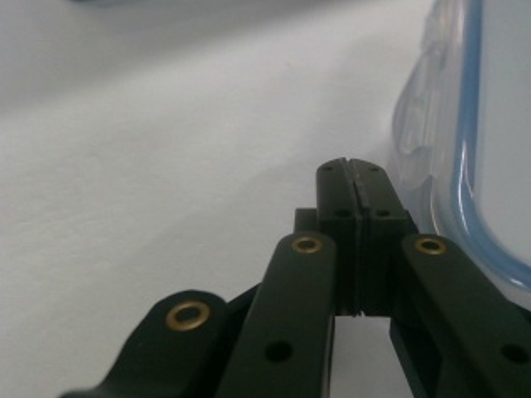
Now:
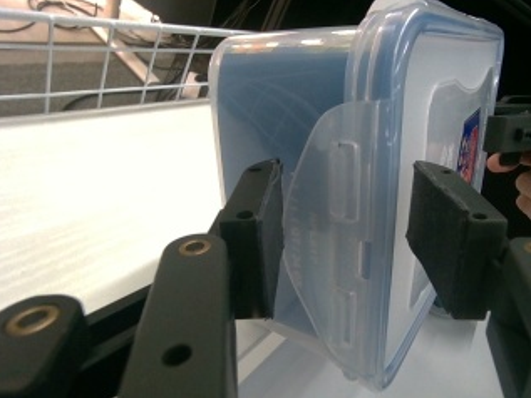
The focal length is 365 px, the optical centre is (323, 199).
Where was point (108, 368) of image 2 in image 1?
on the gripper
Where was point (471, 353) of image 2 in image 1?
out of view
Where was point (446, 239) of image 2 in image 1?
on the gripper
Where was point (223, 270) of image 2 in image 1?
on the gripper
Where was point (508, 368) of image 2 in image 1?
on the gripper
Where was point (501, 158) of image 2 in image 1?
out of view
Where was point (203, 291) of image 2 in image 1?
on the gripper
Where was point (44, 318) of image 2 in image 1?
on the gripper
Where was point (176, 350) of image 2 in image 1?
on the gripper
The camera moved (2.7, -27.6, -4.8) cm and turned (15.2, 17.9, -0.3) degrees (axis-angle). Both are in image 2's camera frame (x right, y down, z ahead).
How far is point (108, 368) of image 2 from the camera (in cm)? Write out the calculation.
Same point in image 1: it moves with the camera, so can't triangulate
Estimated depth ≈ 6.5 cm
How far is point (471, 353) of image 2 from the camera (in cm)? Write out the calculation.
Same point in image 1: out of view, so can't triangulate
Estimated depth ≈ 51.2 cm
